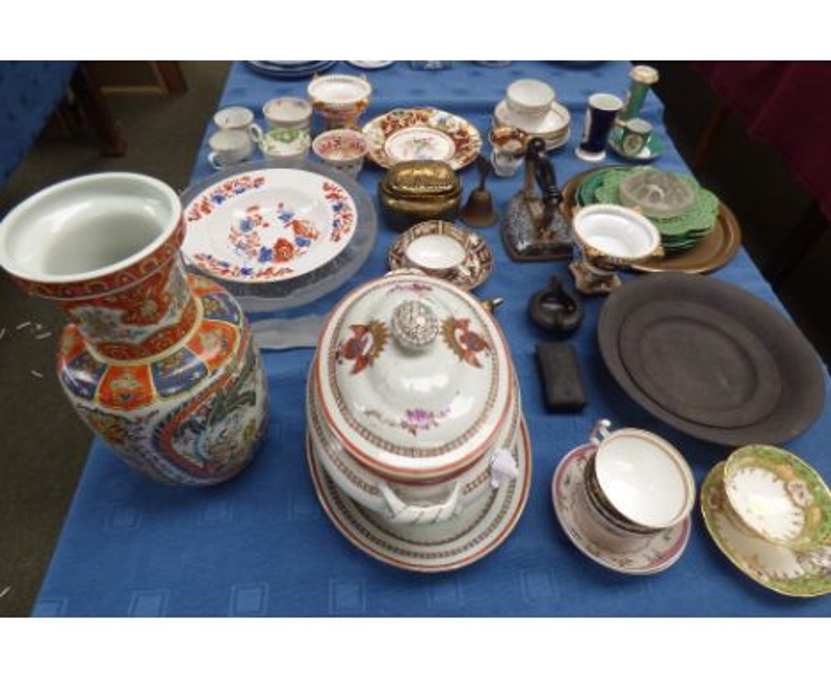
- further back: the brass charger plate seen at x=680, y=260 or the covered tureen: brass charger plate
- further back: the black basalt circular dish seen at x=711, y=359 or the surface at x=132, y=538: black basalt circular dish seen at x=711, y=359
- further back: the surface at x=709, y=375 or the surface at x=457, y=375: surface at x=709, y=375
